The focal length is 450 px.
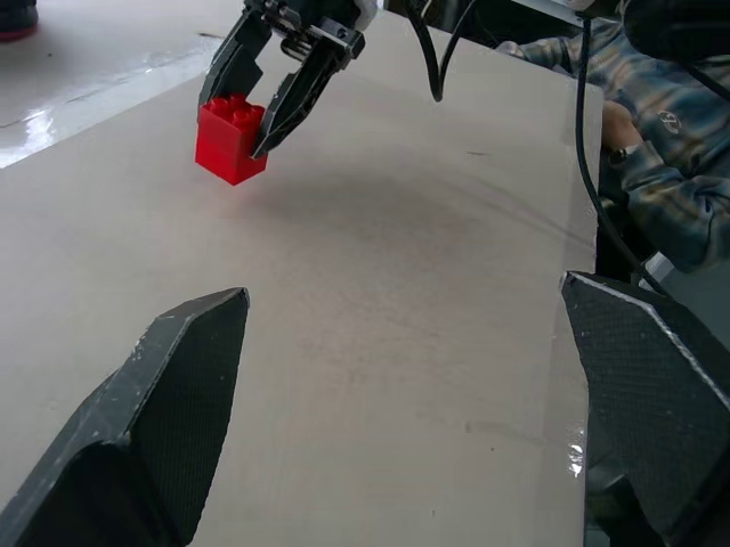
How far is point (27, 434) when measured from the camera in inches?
6.46

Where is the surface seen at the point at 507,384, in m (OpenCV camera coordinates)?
(0.070, 0.054, 0.221)

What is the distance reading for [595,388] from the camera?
0.287 ft

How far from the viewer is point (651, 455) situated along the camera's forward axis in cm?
7.0

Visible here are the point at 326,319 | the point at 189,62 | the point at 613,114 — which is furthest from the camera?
the point at 613,114

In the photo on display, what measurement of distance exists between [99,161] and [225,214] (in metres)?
0.094

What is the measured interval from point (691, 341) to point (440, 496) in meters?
0.137

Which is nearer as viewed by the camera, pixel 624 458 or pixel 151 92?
pixel 624 458

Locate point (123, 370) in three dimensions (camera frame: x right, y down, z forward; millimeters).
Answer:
(-35, 14, 66)

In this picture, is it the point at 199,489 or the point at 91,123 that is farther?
the point at 91,123

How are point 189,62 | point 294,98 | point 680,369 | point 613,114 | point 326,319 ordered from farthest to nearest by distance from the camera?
point 613,114, point 189,62, point 294,98, point 326,319, point 680,369

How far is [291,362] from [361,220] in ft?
0.381

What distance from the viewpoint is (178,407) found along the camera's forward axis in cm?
6.7

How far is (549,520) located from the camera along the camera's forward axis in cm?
17.8

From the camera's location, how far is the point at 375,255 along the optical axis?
26.8cm

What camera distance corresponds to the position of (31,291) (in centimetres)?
20.6

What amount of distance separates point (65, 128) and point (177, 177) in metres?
0.094

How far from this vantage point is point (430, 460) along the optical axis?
18.6 centimetres

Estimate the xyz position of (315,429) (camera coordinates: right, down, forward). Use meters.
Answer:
(-0.021, 0.064, 0.186)

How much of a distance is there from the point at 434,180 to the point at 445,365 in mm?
167

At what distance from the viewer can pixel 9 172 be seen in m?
0.261

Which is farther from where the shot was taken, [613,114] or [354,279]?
[613,114]

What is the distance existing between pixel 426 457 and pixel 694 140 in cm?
76.0
